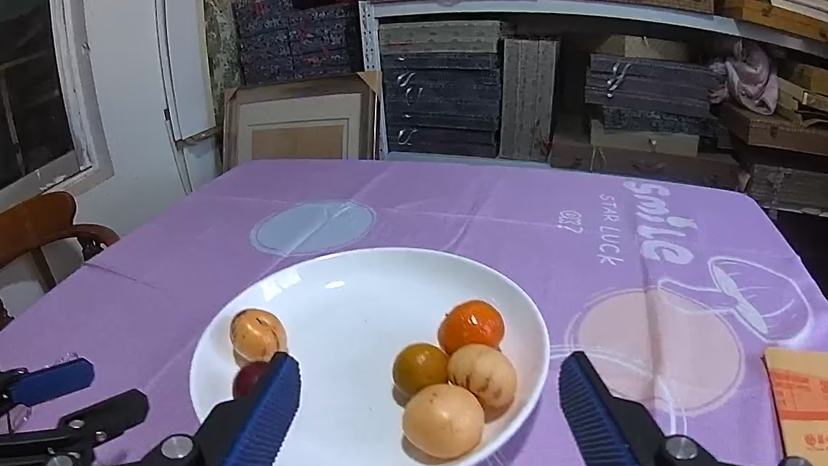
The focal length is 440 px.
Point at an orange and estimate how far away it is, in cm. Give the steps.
Position in the image: (472, 324)
Edges: (439, 330), (503, 321)
Apparent size = sqrt((503 - 439)^2 + (330 - 321)^2) = 65 px
Actual size: about 4.5 cm
Depth = focal length * actual size / apparent size = 440 * 4.5 / 65 = 30.5 cm
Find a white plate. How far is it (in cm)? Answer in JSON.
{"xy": [349, 311], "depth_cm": 38.4}
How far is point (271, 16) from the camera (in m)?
1.466
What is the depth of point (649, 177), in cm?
123.7
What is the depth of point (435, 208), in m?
0.580
